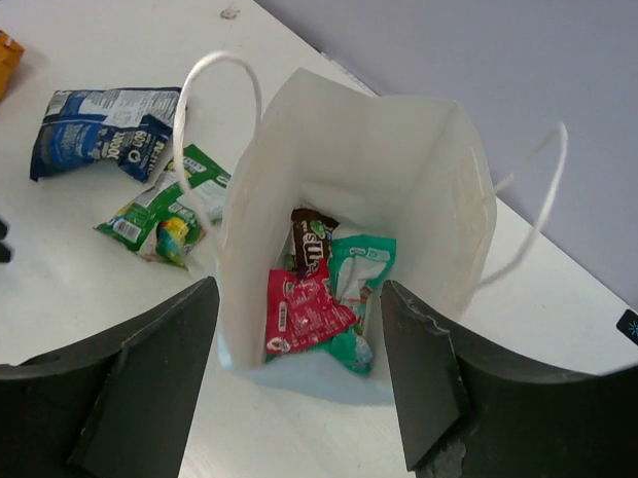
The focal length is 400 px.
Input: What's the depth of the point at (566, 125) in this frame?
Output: 42.6 centimeters from the camera.
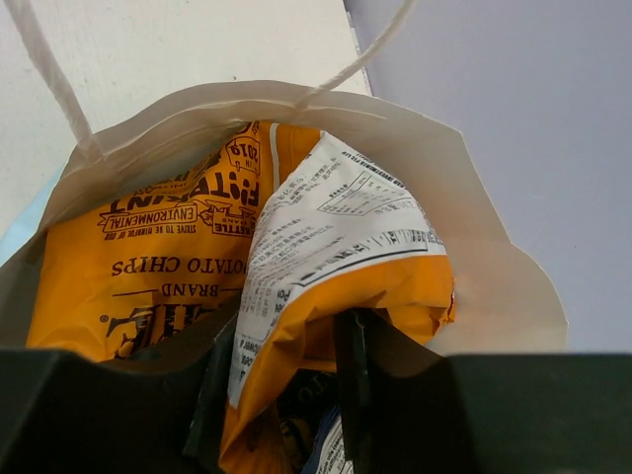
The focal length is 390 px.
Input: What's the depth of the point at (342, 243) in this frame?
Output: 10.3 centimeters from the camera.
